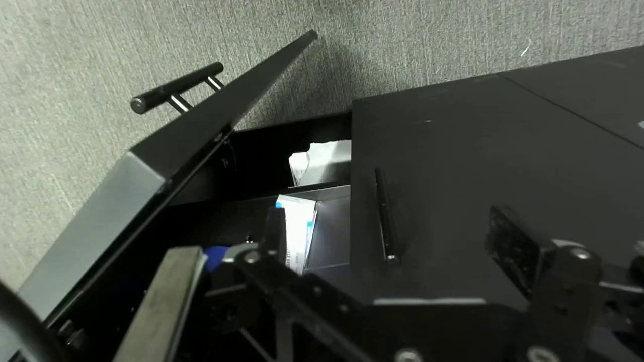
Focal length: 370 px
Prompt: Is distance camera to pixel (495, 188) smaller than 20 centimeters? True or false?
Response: false

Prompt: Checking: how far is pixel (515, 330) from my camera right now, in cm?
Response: 8.0 centimeters

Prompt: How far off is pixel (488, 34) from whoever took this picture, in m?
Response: 0.886 meters

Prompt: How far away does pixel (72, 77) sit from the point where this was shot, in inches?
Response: 41.1 inches

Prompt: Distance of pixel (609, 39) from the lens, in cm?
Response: 86.0 centimeters

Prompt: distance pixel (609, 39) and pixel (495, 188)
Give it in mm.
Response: 757 millimeters

